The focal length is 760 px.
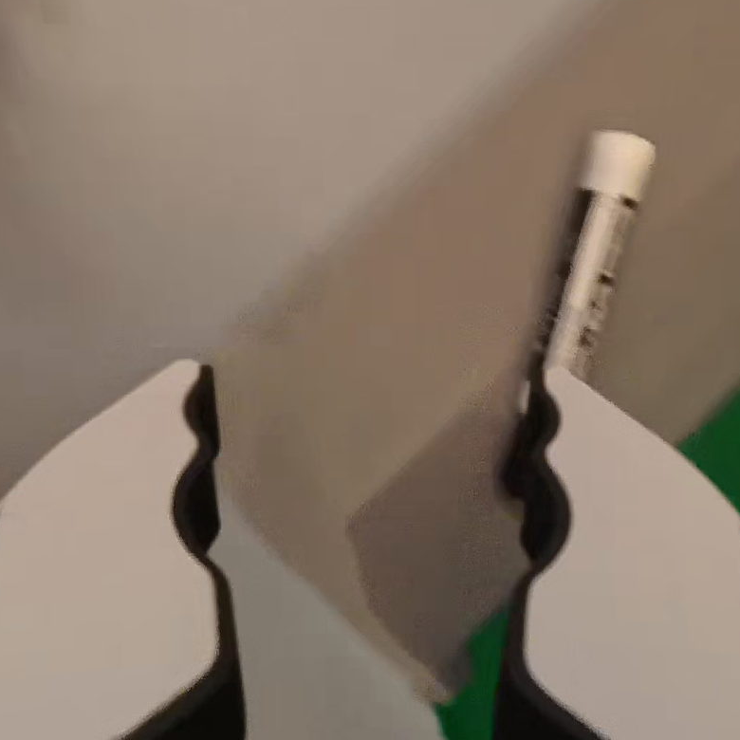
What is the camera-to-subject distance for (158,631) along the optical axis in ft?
0.25

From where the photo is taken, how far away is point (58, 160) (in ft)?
0.78

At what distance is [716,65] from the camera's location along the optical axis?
261mm

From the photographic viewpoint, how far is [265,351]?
0.828ft

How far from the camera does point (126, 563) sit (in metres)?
0.09

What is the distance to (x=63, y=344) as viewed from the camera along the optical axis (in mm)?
243
